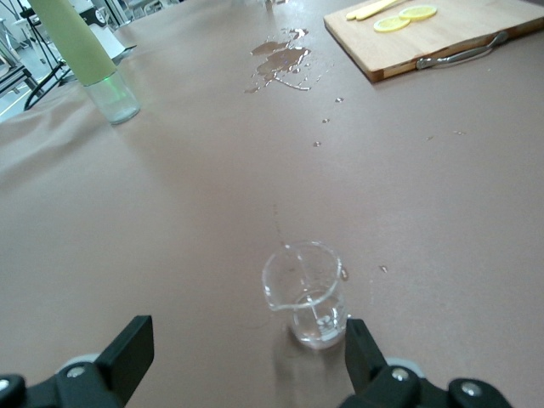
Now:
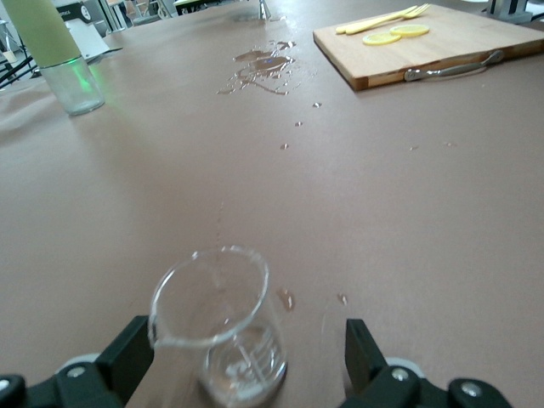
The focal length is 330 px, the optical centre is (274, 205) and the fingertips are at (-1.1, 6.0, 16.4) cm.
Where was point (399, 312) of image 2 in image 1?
[426, 275]
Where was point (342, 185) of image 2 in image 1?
[371, 177]
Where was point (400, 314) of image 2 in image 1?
[427, 276]
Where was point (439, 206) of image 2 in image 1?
[453, 190]
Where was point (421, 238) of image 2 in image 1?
[440, 218]
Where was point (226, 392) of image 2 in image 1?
[312, 337]
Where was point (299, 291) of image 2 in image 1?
[350, 265]
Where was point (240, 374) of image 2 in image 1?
[325, 324]
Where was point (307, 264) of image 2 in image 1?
[352, 245]
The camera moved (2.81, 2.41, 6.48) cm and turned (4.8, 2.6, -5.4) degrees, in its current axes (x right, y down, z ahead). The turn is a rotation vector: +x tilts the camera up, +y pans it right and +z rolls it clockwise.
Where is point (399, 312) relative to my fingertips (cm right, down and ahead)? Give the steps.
In image 1: (426, 275)
Lens distortion: small
With the camera's turn undone = (426, 275) rotated by (-4.8, -2.6, 5.4) degrees = (403, 316)
Shift in x = 403 − 399 = 4 px, too small to triangulate
Depth ≈ 16.8 cm
Right of the camera = (x − centre x) × depth / focal length = (399 − 274) × 16.8 / 330 = 6.4 cm
Down from the camera = (y − centre y) × depth / focal length = (312 − 205) × 16.8 / 330 = 5.4 cm
From the fingertips = (right, down, depth) − fingertips = (6.4, 5.4, 16.8) − (-1.1, 6.0, 16.4) = (7.5, -0.6, 0.4) cm
Is that point where the fingertips would close? no
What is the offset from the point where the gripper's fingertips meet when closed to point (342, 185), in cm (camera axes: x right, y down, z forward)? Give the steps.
In image 1: (371, 177)
Lens distortion: small
With the camera's turn undone = (371, 177) rotated by (-4.8, -2.6, 5.4) degrees = (356, 213)
Shift in y = 213 − 185 = 28 px
Pixels from centre = 213 − 205 = 8 px
Depth = (focal length × move down − pixels from centre × move ahead) / shift = (330 × 2.41 − 8 × 6.48) / 28 = (795.3 − 51.84) / 28 = 743.46 / 28 = 26.6 cm
Right of the camera = (x − centre x) × depth / focal length = (342 − 274) × 26.6 / 330 = 5.5 cm
Down from the camera = (y − centre y) × depth / focal length = (185 − 205) × 26.6 / 330 = -1.6 cm
From the fingertips = (right, down, depth) − fingertips = (5.5, -1.6, 26.6) − (-1.1, 6.0, 16.4) = (6.6, -7.6, 10.2) cm
Is that point where the fingertips would close? no
